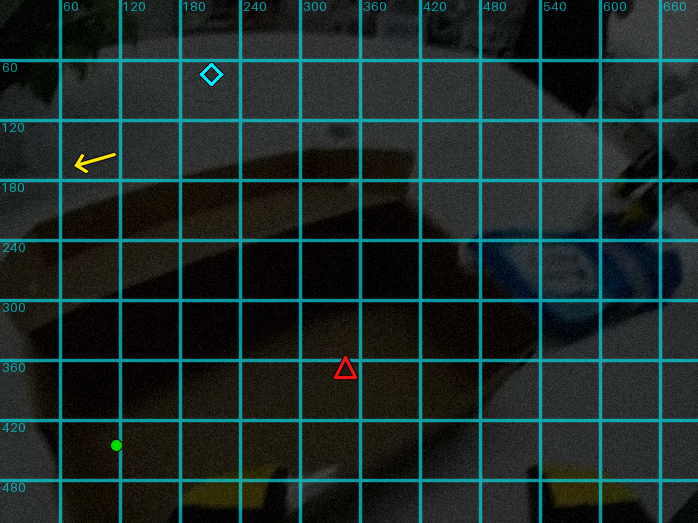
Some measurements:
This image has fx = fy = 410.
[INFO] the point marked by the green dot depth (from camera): 0.229 m
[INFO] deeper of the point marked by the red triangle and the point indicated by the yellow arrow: the point indicated by the yellow arrow
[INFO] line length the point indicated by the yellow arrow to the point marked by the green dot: 0.387 m
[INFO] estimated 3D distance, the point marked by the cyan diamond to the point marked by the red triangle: 0.634 m
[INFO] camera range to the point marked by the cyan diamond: 0.685 m
